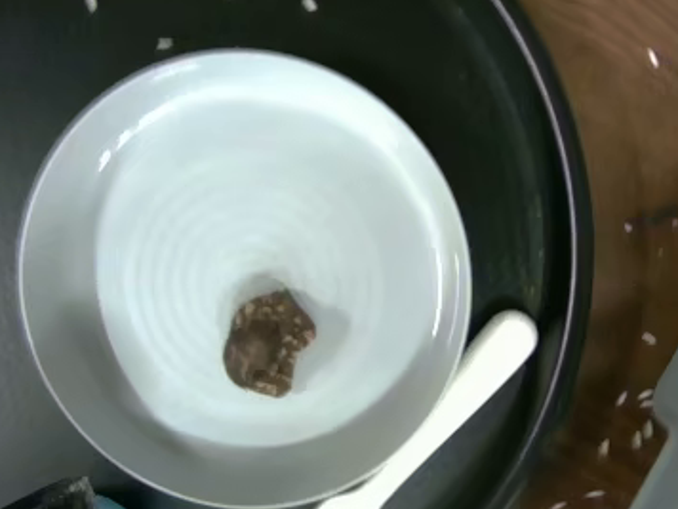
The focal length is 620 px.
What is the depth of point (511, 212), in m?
0.262
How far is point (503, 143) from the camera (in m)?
0.260
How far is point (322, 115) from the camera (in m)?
0.254
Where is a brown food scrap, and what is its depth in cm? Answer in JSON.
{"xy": [273, 330], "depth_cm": 25.4}
